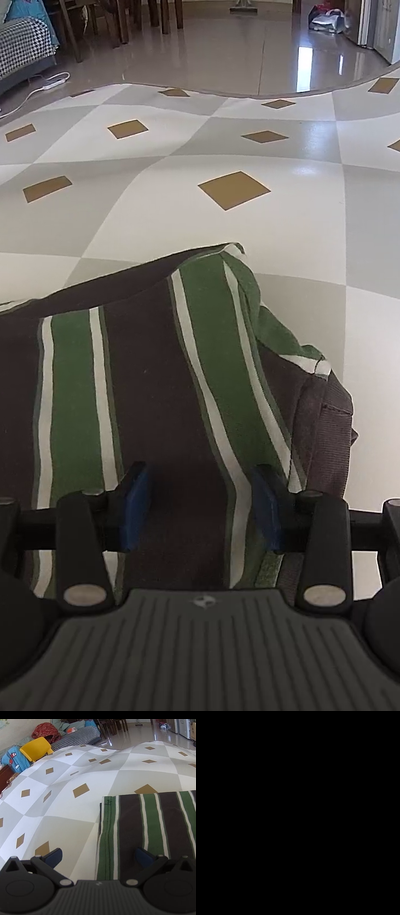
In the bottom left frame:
Along the viewing direction, how far away is the tabletop at 60,812? I'd estimate 265 mm.
What is the direct line distance between the spot at 4,802 and the houndstooth-covered sofa at 75,736? Just about 1264 mm.
the yellow plastic chair at 36,748 further than 1000 mm from cam no
What depth would a depth sensor at the camera report for the houndstooth-covered sofa at 75,736? It's about 1172 mm away.
